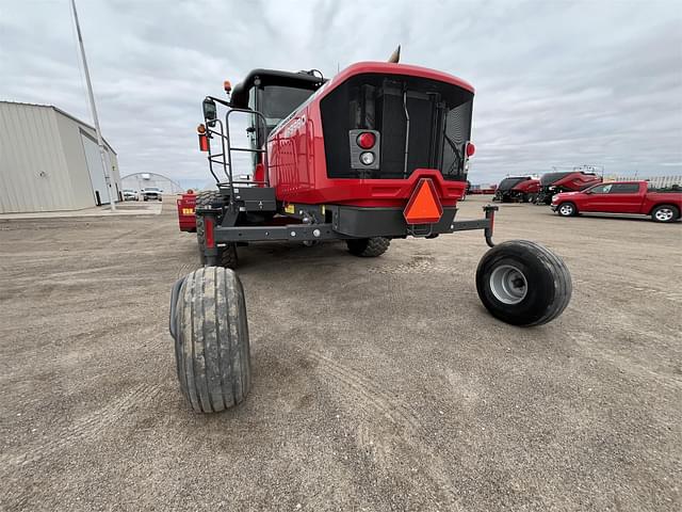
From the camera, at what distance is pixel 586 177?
680 inches

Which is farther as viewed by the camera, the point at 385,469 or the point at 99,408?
the point at 99,408

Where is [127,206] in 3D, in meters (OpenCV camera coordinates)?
(-13.98, -3.24, 19.55)

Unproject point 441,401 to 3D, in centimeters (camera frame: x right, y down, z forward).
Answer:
(60, 87, 179)

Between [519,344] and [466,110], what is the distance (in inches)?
84.8

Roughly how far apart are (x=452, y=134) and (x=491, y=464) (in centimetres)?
256

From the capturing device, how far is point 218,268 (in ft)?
5.97

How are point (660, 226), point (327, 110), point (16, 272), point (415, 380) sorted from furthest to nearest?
point (660, 226) → point (16, 272) → point (327, 110) → point (415, 380)

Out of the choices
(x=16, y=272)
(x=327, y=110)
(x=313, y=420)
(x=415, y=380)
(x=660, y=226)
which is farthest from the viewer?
(x=660, y=226)

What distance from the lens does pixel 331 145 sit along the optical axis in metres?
2.47

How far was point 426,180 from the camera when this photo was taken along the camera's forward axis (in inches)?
95.3

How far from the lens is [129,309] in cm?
308

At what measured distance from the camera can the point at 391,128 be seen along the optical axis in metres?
2.47

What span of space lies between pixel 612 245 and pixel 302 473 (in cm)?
823

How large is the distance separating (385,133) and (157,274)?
3798 millimetres

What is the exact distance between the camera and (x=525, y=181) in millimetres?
20766

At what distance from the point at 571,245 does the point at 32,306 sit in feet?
29.8

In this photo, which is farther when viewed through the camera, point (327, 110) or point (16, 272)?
point (16, 272)

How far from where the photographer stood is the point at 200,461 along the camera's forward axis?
138cm

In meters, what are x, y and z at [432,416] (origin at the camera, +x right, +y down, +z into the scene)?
(0.51, 0.90, 1.67)

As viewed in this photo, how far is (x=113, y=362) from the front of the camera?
2.15 metres

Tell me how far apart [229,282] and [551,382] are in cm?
216

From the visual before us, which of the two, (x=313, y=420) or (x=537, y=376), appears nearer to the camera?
(x=313, y=420)
